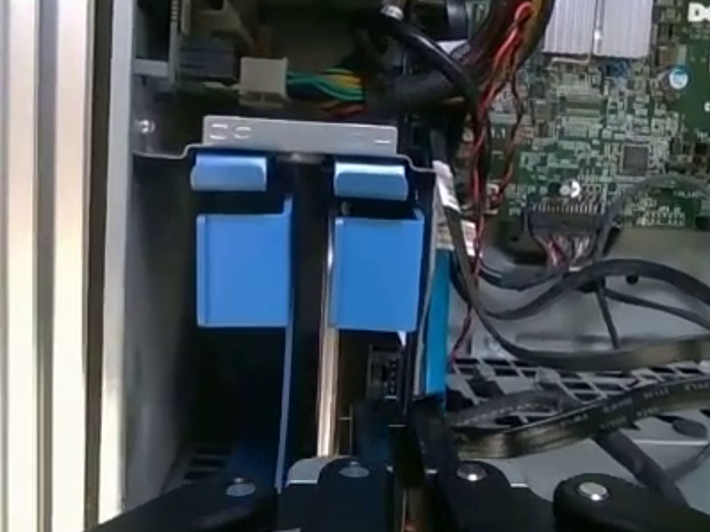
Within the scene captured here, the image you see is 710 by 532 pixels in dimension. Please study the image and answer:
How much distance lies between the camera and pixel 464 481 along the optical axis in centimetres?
11.0

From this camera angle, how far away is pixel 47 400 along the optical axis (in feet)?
1.060

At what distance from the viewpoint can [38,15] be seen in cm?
29.7

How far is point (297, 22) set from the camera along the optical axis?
28.2 centimetres

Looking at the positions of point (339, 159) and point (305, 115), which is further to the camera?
point (305, 115)

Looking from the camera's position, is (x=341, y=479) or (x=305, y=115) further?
(x=305, y=115)

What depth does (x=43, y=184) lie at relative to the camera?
309mm

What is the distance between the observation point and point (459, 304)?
1.044 feet

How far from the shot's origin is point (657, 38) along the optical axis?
295 mm

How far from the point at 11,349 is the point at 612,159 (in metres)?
0.279

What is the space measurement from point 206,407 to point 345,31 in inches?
6.23

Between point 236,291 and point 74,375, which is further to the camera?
point 74,375

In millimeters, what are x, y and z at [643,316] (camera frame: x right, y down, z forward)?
(131, 23, 327)

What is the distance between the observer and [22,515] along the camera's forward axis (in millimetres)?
330

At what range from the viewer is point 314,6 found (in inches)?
10.59

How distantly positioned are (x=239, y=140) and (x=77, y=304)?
194 mm

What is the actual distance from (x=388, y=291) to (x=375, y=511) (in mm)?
71

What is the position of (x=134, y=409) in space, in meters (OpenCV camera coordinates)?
(-0.053, 0.034, 0.171)

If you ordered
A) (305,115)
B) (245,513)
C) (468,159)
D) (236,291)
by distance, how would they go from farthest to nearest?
(468,159)
(305,115)
(236,291)
(245,513)

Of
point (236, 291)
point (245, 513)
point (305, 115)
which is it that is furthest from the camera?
point (305, 115)

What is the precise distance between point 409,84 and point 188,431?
5.57 inches

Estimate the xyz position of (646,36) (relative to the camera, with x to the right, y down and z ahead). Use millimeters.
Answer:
(119, -94, 283)

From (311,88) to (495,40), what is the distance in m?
0.064
